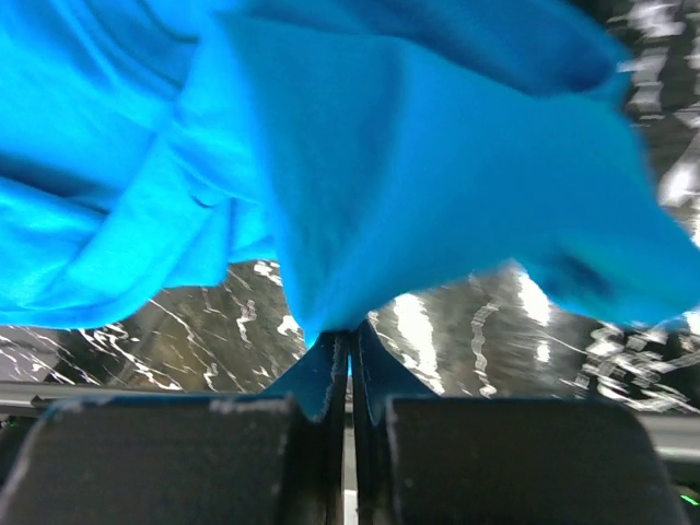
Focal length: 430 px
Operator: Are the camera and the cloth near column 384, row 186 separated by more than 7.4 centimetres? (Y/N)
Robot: Y.
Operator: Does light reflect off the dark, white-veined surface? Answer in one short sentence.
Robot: Yes, there are bright white reflections on the shiny surface.
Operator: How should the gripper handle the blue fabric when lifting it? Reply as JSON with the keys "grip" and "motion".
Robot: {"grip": "pinch a fold firmly between the fingertips", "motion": "lift slowly so the loose fabric does not slip or snag"}
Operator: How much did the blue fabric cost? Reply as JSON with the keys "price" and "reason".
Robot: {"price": null, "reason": "I can't tell what it cost from the photo, as no price is shown."}
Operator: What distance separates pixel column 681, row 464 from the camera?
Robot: 24.6 centimetres from the camera.
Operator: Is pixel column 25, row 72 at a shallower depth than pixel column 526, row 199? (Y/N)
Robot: N.
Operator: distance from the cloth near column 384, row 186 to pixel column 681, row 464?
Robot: approx 25.7 centimetres
